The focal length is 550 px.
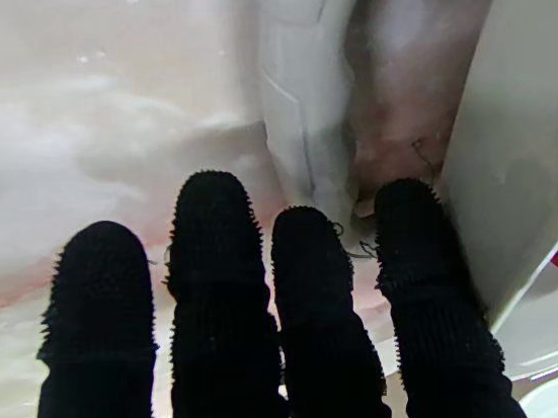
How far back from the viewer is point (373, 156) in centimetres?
16.8

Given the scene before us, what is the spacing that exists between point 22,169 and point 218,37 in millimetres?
57

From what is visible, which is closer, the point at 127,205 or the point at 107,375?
the point at 107,375

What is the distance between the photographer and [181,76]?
129mm

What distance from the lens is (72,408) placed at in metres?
0.093

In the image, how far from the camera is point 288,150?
0.134 meters

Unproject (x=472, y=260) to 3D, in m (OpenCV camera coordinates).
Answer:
(0.038, 0.010, 0.105)

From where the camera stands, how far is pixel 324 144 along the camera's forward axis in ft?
0.428

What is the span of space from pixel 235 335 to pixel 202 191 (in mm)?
31

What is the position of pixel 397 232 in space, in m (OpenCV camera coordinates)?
(0.025, 0.005, 0.112)

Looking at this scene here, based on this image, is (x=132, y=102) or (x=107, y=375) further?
(x=132, y=102)

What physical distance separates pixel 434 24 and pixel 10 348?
0.180 meters

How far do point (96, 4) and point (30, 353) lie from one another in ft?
0.505

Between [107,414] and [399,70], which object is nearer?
[107,414]

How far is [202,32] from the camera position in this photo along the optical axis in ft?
0.398

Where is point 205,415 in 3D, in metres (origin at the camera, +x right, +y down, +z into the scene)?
(-0.012, 0.034, 0.092)

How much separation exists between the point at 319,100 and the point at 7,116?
0.217 feet

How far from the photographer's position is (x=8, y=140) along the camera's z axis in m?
0.131

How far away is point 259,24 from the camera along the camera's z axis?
0.123 meters

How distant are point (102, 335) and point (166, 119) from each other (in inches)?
2.32

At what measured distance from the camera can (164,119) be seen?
0.455 ft
